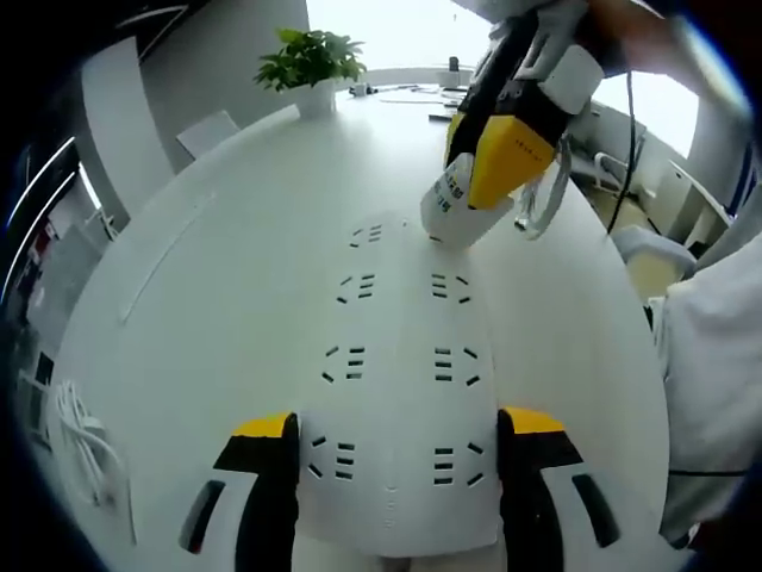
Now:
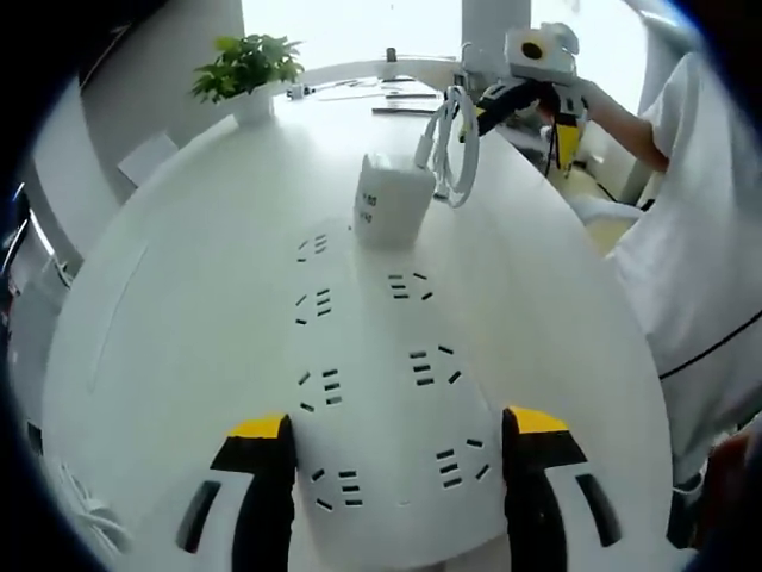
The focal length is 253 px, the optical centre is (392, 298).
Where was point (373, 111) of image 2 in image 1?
[430, 117]
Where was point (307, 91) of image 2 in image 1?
[370, 90]
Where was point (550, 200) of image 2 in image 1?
[595, 226]
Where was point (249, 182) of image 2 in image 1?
[308, 169]
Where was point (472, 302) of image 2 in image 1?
[508, 309]
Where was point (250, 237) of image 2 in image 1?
[305, 219]
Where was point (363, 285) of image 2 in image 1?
[410, 275]
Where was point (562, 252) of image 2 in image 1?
[600, 277]
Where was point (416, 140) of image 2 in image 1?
hidden
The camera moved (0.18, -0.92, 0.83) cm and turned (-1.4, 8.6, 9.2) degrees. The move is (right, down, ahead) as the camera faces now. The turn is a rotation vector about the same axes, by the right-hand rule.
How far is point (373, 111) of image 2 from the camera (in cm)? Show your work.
Same point in image 1: (430, 117)
Lens distortion: too large to triangulate
Depth ≈ 44.1 cm
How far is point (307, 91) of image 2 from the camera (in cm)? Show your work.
Same point in image 1: (370, 90)
Lens distortion: too large to triangulate
Depth ≈ 83.9 cm
